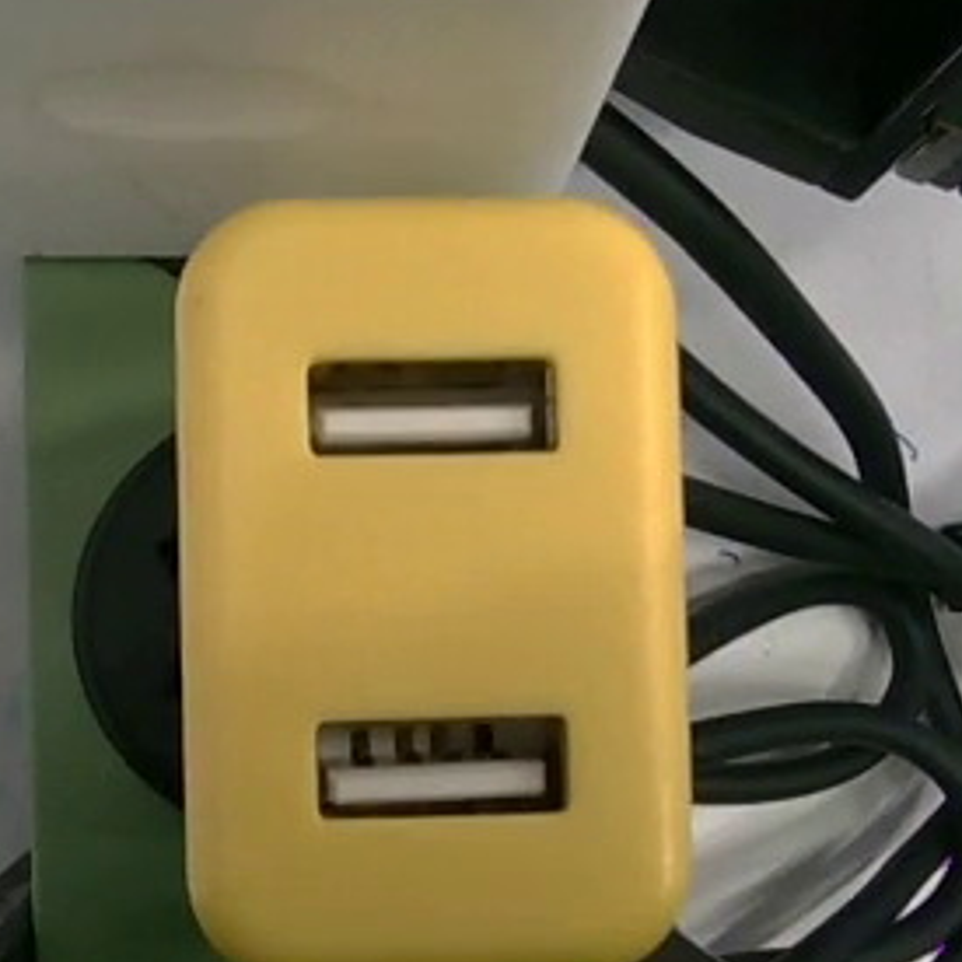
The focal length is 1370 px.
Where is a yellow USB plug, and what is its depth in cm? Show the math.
Position in the image: (428, 411)
Opposite edges: (183, 597), (680, 584)
Apparent size = √((680 - 183)² + (597 - 584)²) = 497 px
Physical size ≈ 2.7 cm
Depth = focal length · physical size / apparent size = 1370 · 2.7 / 497 = 7.4 cm
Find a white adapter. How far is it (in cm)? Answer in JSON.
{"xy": [103, 15], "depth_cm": 6.8}
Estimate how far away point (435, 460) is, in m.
0.073
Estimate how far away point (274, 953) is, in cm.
7.4
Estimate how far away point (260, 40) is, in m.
0.072
